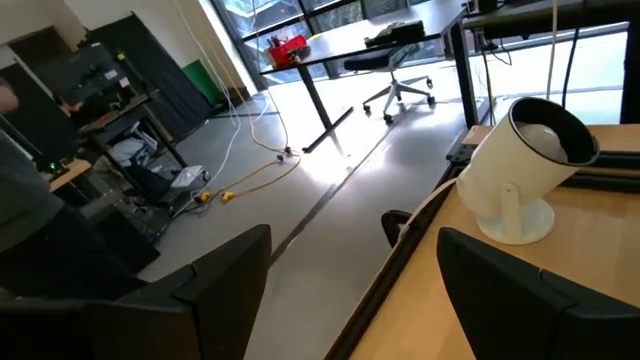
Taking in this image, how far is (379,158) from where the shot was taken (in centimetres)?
243.2

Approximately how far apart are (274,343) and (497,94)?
227.0 centimetres

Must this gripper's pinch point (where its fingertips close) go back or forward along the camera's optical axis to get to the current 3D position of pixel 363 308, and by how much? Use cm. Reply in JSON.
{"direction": "forward", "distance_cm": 35.8}

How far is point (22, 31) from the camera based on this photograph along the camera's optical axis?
357.4cm

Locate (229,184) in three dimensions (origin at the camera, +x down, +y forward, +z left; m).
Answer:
(0.012, 3.065, 0.885)

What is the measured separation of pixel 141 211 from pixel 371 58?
2.493m

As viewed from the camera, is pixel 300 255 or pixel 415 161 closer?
pixel 300 255

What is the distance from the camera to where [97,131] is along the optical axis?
8.364 ft

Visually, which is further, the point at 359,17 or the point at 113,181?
the point at 359,17

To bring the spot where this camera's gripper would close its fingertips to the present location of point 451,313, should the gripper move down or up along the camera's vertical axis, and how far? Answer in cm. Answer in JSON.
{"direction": "down", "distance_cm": 15.3}

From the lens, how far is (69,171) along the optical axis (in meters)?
2.294

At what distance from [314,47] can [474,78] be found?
1228 mm

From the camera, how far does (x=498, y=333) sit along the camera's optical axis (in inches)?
2.91

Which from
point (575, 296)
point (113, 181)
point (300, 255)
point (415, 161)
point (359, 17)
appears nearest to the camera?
point (575, 296)

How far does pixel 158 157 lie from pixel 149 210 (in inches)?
29.14

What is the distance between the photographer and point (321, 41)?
2585 millimetres

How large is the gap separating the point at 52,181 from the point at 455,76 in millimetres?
3369

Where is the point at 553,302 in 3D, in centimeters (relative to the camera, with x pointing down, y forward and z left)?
(2.2, 5.9, -4.3)

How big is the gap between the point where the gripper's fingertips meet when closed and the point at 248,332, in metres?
0.043

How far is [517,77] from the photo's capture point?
97.83 inches

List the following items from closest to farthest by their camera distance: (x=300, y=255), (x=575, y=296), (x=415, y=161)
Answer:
(x=575, y=296) → (x=300, y=255) → (x=415, y=161)

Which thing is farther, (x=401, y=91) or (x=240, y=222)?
(x=401, y=91)

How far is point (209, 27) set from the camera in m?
4.476

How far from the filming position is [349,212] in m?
2.059

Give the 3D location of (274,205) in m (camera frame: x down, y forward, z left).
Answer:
(0.170, 2.472, 0.369)

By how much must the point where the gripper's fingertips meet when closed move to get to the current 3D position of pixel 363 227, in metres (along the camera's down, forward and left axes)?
(0.240, 1.786, -0.227)

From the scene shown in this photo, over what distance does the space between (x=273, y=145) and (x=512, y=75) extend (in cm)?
224.5
